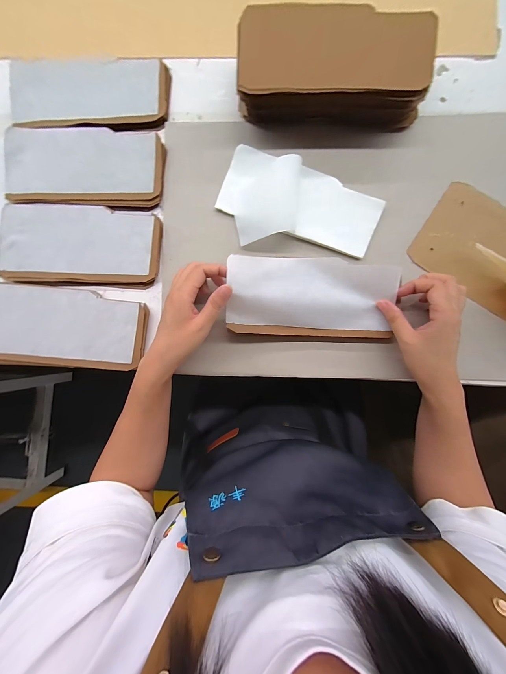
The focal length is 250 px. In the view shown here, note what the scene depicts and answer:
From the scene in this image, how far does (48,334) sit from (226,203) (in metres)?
0.306

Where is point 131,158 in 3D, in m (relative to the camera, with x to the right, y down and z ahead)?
(-0.172, -0.253, 0.360)

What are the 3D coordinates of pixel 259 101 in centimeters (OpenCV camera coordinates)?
(0.8, -30.0, 32.4)

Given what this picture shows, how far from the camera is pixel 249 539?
229mm

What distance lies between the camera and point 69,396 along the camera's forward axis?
3.370 feet

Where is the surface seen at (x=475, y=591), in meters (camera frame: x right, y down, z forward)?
(0.178, 0.204, 0.204)

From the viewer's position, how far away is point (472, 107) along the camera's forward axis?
13.65 inches

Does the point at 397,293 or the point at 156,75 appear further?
the point at 156,75

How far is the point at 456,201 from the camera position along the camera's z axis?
344 millimetres

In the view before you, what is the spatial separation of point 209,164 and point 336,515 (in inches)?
18.43

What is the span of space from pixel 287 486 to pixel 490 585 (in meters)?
0.178

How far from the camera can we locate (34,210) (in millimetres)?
361

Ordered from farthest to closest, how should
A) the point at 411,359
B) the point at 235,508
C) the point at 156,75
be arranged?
the point at 156,75
the point at 411,359
the point at 235,508

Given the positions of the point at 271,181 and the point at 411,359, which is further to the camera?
the point at 271,181

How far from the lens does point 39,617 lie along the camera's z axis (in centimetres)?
17.6

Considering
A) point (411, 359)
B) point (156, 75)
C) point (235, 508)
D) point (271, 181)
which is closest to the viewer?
point (235, 508)

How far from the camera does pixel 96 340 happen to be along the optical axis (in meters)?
0.352

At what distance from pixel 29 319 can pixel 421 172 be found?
580 mm

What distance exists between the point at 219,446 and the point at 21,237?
16.85 inches

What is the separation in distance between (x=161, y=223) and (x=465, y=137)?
437 millimetres

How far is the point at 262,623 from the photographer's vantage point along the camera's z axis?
0.178 m

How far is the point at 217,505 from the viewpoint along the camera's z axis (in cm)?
26.0

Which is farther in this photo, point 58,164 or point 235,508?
point 58,164
